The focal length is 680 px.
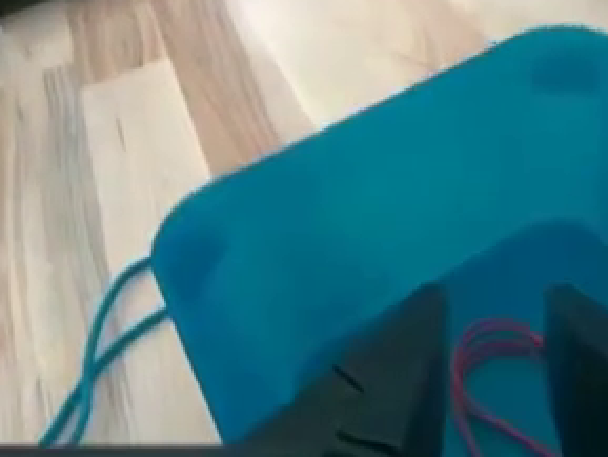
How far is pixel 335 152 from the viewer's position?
0.175 metres

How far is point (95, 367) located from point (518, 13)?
0.730 ft

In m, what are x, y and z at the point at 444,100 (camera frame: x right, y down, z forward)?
(0.038, -0.034, 0.177)

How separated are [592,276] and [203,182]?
152mm

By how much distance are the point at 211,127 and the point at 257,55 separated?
49 millimetres

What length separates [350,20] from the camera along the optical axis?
0.325m

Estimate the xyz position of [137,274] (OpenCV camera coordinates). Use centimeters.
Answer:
(-5.6, 1.6, 25.2)

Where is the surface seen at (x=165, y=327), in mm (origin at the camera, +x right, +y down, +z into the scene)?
(-43, 32, 233)

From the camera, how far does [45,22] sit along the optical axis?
39.5 cm

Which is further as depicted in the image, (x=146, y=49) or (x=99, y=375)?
(x=146, y=49)

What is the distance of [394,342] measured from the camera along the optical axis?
0.082 metres

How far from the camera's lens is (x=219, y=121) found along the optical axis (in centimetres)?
29.8

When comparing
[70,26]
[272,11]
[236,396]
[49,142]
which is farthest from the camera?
[70,26]

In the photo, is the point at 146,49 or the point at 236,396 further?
the point at 146,49

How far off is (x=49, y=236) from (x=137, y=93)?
8.5 cm

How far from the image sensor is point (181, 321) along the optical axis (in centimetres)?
15.5

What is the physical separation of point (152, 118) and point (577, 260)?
195 mm

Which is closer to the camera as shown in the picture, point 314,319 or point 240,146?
point 314,319

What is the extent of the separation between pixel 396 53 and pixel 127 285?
0.484 feet

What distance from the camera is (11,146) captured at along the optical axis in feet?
1.065

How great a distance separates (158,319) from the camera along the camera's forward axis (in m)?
0.235

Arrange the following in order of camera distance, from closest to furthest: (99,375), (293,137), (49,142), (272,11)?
(99,375) < (293,137) < (49,142) < (272,11)

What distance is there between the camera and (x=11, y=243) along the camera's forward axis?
28.1cm
